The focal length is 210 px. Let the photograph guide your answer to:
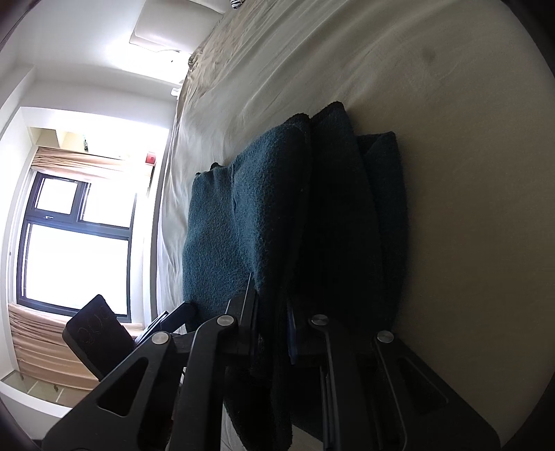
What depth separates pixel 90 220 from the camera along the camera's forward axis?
1883 mm

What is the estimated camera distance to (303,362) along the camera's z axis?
0.07 metres

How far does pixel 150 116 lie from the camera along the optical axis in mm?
1684

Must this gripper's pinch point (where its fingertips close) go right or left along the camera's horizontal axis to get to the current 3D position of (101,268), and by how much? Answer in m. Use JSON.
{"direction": "left", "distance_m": 1.972}

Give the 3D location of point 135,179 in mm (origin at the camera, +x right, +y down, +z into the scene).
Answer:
(-1715, -537, 2256)

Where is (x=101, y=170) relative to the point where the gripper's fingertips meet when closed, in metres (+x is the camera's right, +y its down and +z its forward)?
(-2.066, -0.671, 1.793)

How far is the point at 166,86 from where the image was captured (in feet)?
5.27

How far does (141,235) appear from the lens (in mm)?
2192

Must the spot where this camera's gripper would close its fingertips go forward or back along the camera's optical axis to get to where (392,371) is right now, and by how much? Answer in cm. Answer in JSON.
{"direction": "back", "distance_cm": 7.8}

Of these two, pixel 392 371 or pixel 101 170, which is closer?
pixel 392 371

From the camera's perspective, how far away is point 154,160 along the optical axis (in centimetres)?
224.5

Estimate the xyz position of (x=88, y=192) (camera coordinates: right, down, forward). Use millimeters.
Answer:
(-2257, -374, 1897)

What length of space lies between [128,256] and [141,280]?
34.6 cm

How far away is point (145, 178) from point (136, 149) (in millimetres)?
441

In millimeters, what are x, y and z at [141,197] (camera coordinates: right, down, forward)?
(-1632, -318, 2304)

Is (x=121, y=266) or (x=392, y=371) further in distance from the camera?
(x=121, y=266)

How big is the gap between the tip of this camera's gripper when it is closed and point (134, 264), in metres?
2.52

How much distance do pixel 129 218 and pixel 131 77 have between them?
165.3cm

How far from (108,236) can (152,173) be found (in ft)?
3.13

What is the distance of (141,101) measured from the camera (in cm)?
163.0

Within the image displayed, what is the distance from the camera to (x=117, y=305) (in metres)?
1.87

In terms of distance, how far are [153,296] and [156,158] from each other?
1.61 meters

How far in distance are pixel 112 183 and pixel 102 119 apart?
0.93 metres

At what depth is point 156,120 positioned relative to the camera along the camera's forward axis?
1.72 metres
